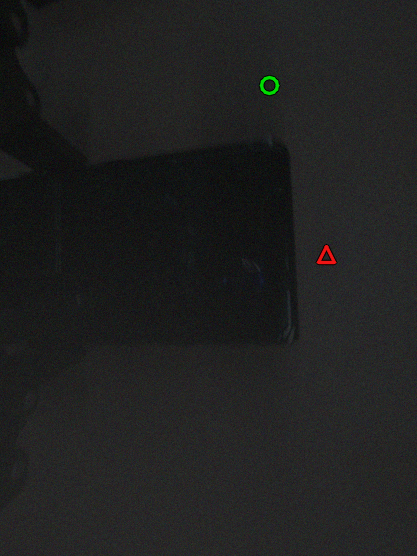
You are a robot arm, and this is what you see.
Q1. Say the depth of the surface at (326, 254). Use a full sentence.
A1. In camera coordinates, the surface at (326, 254) has a depth of 12.0 centimetres.

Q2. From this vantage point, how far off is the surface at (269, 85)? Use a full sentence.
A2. The distance between the lens and the surface at (269, 85) is 12.7 centimetres.

